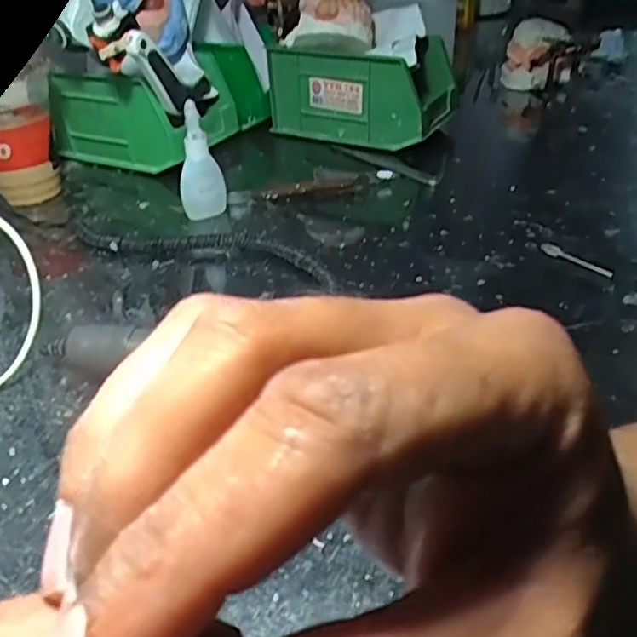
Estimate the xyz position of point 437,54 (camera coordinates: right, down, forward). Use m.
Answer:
(0.121, -0.267, 0.641)

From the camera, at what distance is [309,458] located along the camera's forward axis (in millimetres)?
79

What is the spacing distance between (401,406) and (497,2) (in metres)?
1.500

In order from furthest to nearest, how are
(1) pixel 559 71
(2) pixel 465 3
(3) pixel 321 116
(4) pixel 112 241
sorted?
(2) pixel 465 3
(1) pixel 559 71
(3) pixel 321 116
(4) pixel 112 241

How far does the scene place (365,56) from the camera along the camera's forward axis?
0.599 m

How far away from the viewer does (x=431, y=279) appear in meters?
0.419

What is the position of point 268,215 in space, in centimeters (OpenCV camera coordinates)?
(-4.0, -8.3, 50.7)

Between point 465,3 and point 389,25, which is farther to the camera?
point 465,3

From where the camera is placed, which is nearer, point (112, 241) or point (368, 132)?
point (112, 241)

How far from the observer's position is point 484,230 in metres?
0.467

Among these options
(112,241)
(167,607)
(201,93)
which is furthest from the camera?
(201,93)

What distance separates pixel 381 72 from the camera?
58.8 centimetres

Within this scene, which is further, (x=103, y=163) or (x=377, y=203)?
(x=103, y=163)

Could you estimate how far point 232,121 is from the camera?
0.632 m

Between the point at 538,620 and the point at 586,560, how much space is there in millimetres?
15

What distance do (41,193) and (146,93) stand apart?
124 millimetres

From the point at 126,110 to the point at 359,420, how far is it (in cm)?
55.4

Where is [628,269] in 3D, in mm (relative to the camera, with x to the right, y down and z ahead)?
(202, -32, 411)

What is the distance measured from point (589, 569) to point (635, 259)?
1.192ft

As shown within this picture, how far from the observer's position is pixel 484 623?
3.82 inches

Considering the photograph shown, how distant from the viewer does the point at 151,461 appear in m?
0.087

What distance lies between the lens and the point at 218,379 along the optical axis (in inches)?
3.64

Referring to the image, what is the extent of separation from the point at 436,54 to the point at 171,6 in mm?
263
